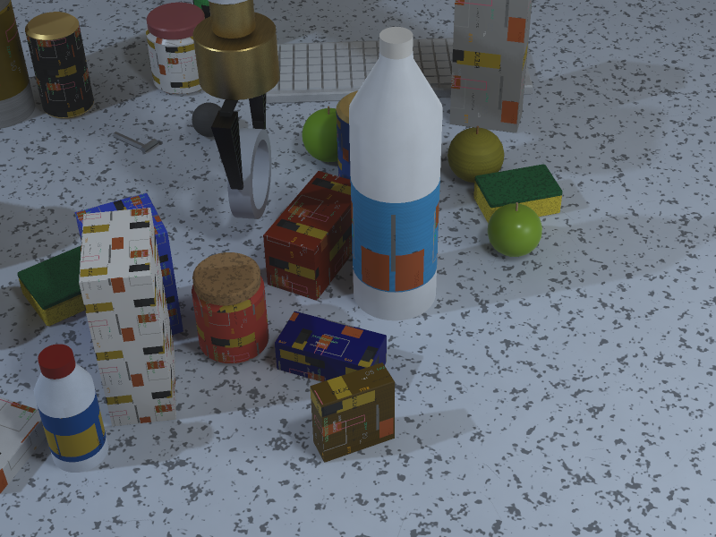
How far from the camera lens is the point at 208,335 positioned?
1154mm

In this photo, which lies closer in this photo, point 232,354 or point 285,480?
point 285,480

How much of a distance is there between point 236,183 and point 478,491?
40.6 cm

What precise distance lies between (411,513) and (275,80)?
451mm

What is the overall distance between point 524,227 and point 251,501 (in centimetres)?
42.6

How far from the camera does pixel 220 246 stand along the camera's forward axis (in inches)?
51.87

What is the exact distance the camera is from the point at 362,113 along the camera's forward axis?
1.079 m

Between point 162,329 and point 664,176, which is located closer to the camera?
point 162,329

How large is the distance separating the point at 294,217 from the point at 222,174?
21.0cm

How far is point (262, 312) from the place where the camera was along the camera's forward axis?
1.157 meters

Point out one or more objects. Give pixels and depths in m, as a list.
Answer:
- box [353,412]: 1.054 m

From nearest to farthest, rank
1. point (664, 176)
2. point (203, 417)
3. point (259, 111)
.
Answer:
point (203, 417), point (259, 111), point (664, 176)

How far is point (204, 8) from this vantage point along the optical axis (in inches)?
61.21

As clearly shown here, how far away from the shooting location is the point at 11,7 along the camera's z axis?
1.438 meters

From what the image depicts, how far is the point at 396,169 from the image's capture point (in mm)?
1095

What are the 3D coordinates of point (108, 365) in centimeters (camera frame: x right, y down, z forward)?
(-22.6, 8.8, 106.6)

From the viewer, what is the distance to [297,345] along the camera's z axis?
1142mm

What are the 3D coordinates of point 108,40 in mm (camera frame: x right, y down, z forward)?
(-352, -322, 1662)
